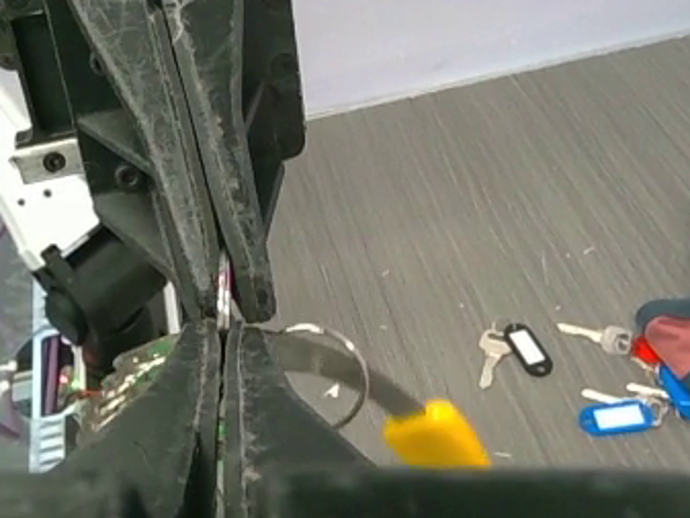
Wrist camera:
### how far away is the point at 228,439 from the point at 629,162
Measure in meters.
distance from the point at 629,162 to the point at 228,439 is roughly 0.726 meters

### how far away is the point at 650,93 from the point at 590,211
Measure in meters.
distance from the point at 590,211 to the point at 650,93 is roughly 0.177 meters

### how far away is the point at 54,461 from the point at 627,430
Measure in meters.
distance from the point at 627,430 to the point at 54,461 is roughly 0.413 meters

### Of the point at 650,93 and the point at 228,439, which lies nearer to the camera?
In the depth comparison of the point at 650,93 and the point at 228,439, the closer one is the point at 228,439.

